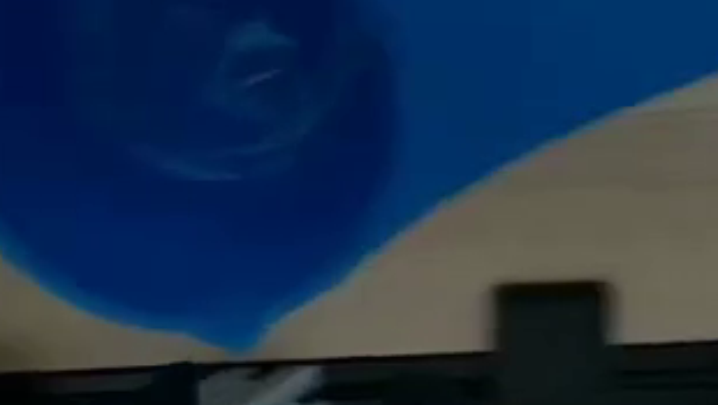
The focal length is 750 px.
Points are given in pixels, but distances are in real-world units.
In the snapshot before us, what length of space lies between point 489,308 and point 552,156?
1.65 inches

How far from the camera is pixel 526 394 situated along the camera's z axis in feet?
0.640

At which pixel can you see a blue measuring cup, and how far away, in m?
(181,89), 0.160 m

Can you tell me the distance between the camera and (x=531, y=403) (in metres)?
0.196

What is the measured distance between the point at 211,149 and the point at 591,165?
0.268 feet

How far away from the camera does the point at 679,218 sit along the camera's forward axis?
0.581 feet

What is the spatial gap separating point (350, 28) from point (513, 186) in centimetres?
5.2

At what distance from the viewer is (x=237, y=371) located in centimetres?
19.9

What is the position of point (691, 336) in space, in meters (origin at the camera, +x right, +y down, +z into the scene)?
(0.078, 0.033, 0.192)

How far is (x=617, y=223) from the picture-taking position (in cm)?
17.9

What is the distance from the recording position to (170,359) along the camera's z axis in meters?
0.205

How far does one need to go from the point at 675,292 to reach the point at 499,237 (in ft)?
0.140

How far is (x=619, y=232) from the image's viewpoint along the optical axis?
179 millimetres

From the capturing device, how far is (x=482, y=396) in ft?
0.650

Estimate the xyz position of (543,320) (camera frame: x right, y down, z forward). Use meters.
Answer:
(0.043, 0.029, 0.189)
